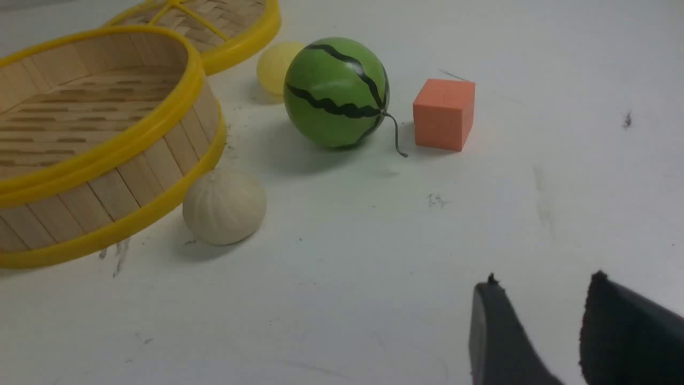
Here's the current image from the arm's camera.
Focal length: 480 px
Q1. Camera distance of point (79, 164)? In centimeters, please.
A1. About 30.6 cm.

Q2. Camera distance of point (142, 353)? In centimeters, please.
A2. About 28.1 cm.

Q3. Camera distance of point (100, 295)? In centimeters, please.
A3. About 31.5 cm.

Q4. Camera distance of point (516, 252)? In centimeters, please.
A4. About 29.0 cm.

Q5. Camera distance of point (352, 53)? In centimeters, please.
A5. About 33.8 cm.

Q6. Camera distance of point (53, 143)? In centimeters, please.
A6. About 39.1 cm.

